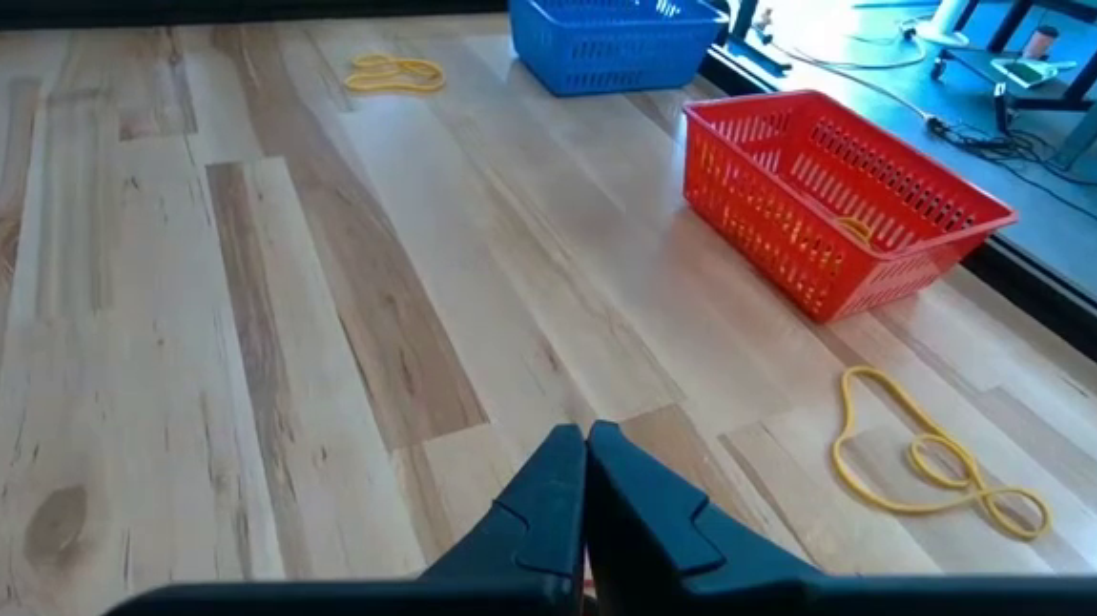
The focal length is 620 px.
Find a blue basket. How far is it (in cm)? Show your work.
Location: (598, 46)
Edges: (516, 47), (708, 47)
Size in pixels = 708 - 516 = 192 px
Actual size: about 15.4 cm
Distance = focal length * actual size / size in pixels = 620 * 15.4 / 192 = 49.7 cm
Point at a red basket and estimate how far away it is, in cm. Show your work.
Location: (775, 184)
Edges: (690, 126), (935, 277)
Size in pixels = sqrt((935 - 690)^2 + (277 - 126)^2) = 288 px
Actual size: about 15.5 cm
Distance = focal length * actual size / size in pixels = 620 * 15.5 / 288 = 33.4 cm
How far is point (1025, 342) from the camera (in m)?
0.335
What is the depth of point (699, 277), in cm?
34.3
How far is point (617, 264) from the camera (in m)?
0.342
